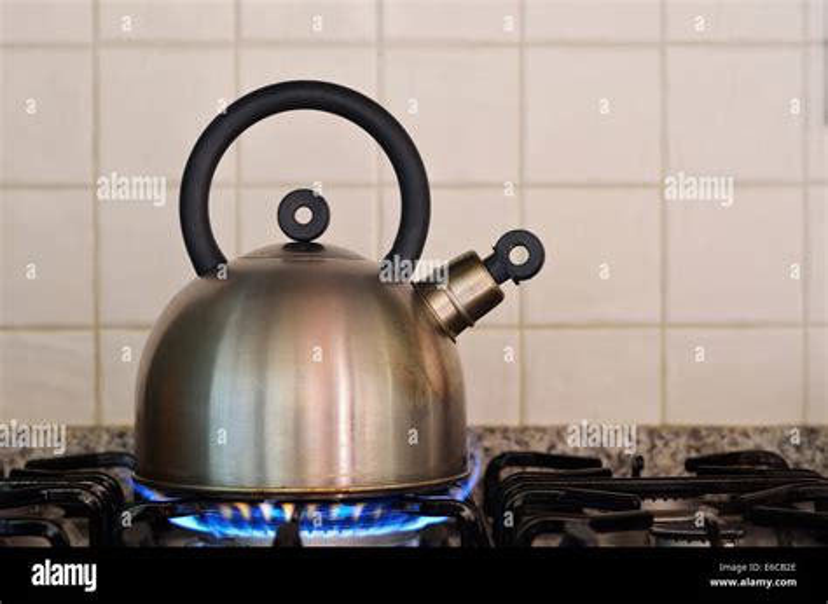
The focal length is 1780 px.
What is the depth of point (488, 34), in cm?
130.5
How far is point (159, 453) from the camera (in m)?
1.046
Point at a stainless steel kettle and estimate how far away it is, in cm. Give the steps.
Pixel: (313, 341)
Endpoints: (236, 494), (407, 135)
Size in the image = sqrt((407 - 236)^2 + (494 - 135)^2) = 398 px
True size: about 23.2 cm
Depth = focal length * true size / size in the image = 1780 * 23.2 / 398 = 103.8 cm
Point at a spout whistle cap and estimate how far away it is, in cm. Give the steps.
Pixel: (505, 262)
Endpoints: (489, 273), (538, 241)
Size in the image = sqrt((538 - 489)^2 + (273 - 241)^2) = 59 px
True size: about 3.5 cm
Depth = focal length * true size / size in the image = 1780 * 3.5 / 59 = 105.6 cm
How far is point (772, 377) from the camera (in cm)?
130.6
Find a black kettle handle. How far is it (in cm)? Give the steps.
Pixel: (289, 103)
Endpoints: (184, 168), (418, 156)
Size in the image = sqrt((418 - 184)^2 + (168 - 156)^2) = 234 px
True size: about 14.2 cm
Depth = focal length * true size / size in the image = 1780 * 14.2 / 234 = 108.0 cm
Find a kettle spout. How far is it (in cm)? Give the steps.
Pixel: (479, 281)
Endpoints: (432, 313), (538, 241)
Size in the image = sqrt((538 - 432)^2 + (313 - 241)^2) = 128 px
True size: about 7.8 cm
Depth = focal length * true size / size in the image = 1780 * 7.8 / 128 = 108.5 cm
